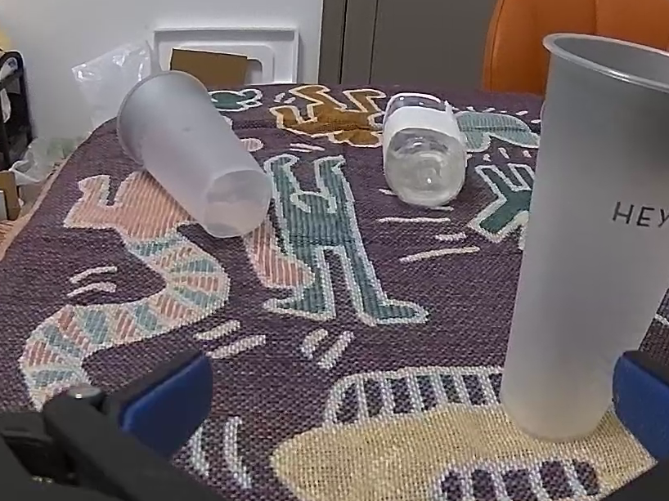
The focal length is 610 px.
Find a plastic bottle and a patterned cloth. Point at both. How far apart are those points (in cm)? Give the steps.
Plastic bottle: at (424, 158), depth ≈ 45.9 cm
Patterned cloth: at (352, 328), depth ≈ 34.0 cm
Difference in the image plane ≈ 11.5 cm
Depth difference = 45.9 − 34.0 = 11.9 cm
Straight-line distance = √(difference in the image plane² + depth difference²) = √(11.5² + 11.9²) = 16.5 cm
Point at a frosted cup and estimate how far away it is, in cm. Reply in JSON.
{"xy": [634, 121], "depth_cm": 19.5}
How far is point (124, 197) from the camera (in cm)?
43.1
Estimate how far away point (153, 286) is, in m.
0.347
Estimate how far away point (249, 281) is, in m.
0.367
